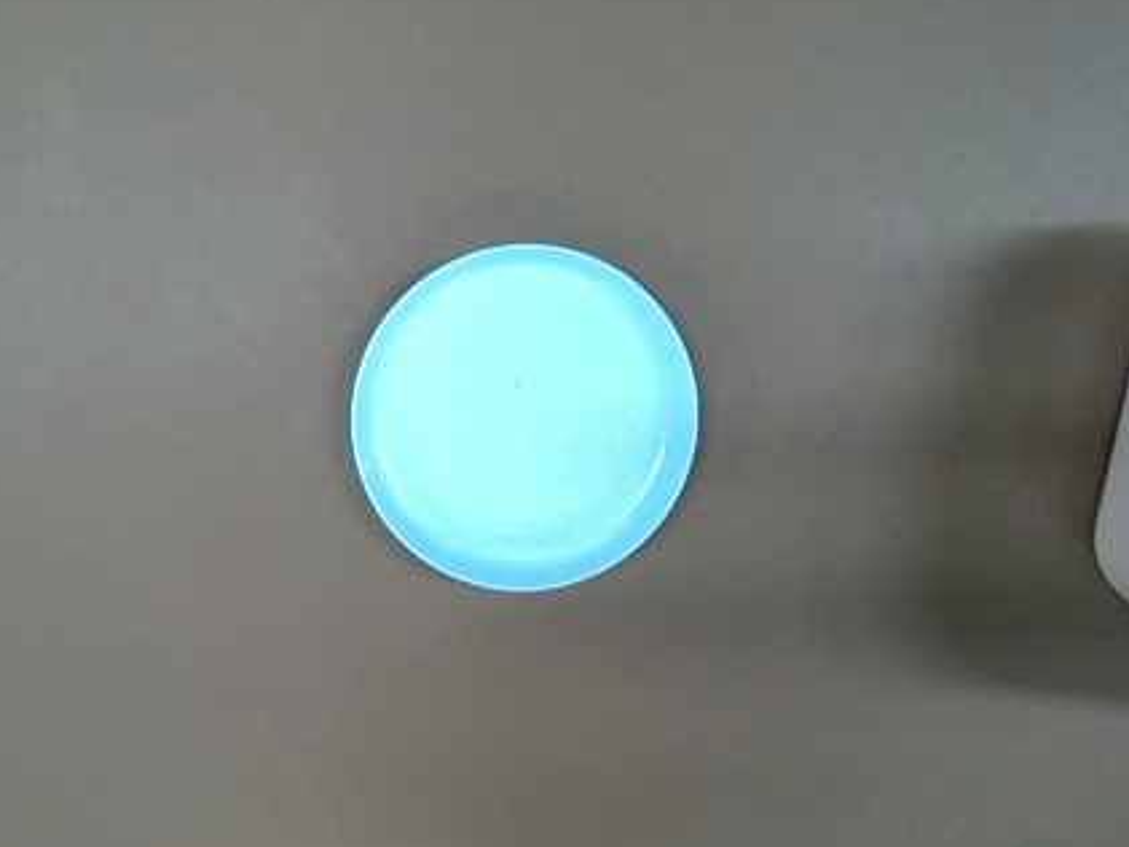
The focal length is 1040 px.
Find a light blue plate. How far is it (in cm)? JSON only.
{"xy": [524, 389], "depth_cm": 57.0}
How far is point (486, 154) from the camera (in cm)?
55.2
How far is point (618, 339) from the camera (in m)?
0.56
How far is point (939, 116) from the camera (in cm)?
53.9
